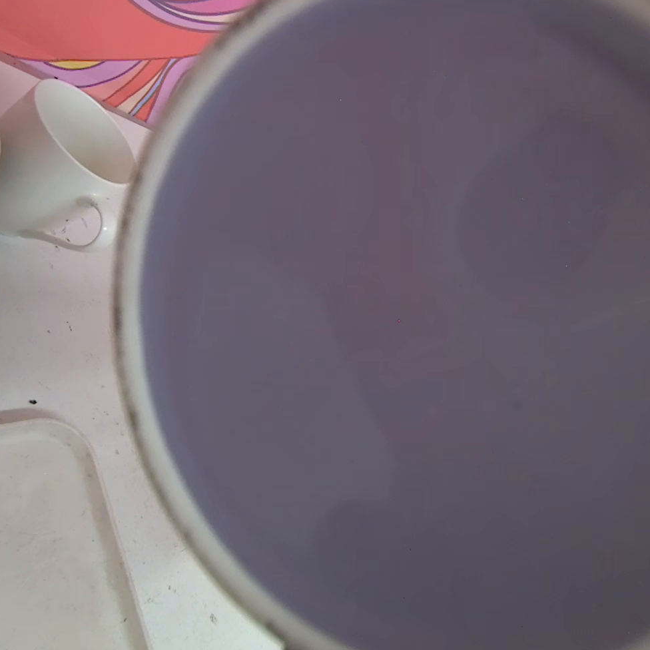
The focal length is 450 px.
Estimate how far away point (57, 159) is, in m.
0.304
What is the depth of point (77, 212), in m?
0.336
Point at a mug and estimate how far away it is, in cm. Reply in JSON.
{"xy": [65, 166], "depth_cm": 30.8}
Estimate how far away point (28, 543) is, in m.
0.270
